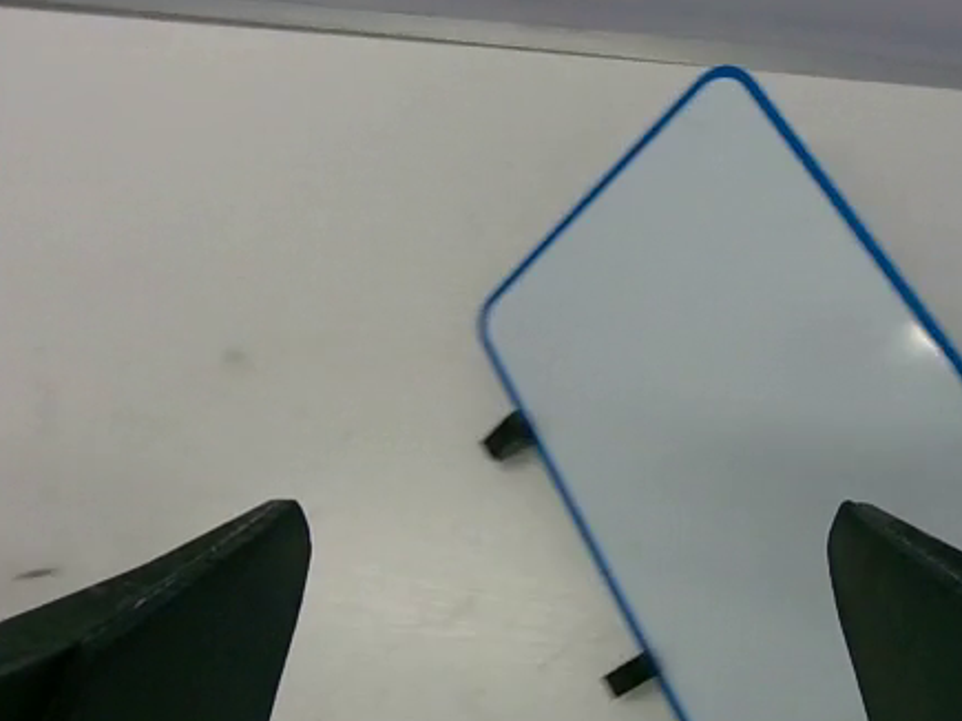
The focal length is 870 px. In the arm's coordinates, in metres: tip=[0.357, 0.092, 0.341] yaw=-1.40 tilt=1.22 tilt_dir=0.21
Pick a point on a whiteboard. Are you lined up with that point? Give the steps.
Whiteboard: pixel (728, 368)
Where the gripper would land if lowered vertically: (625, 647)
Gap right in the image ≈ 0.056 m
Gap up in the image ≈ 0.125 m
Image right, in the arm's axes = (cos(yaw), sin(yaw)) = (cos(-1.40), sin(-1.40)) = (0.170, -0.985)
Image up, in the arm's axes = (-sin(yaw), cos(yaw)) = (0.985, 0.170)
Move = gap right × image right + gap up × image up = 0.056 × (0.170, -0.985) + 0.125 × (0.985, 0.170) = (0.133, -0.034) m
Goal = tip + move = (0.357, 0.092) + (0.133, -0.034) = (0.490, 0.058) m
Distance to move = √(0.133² + (-0.034)²) = 0.137 m
Lined up (within 0.02 m)? 0.137 ≥ 0.02, so no
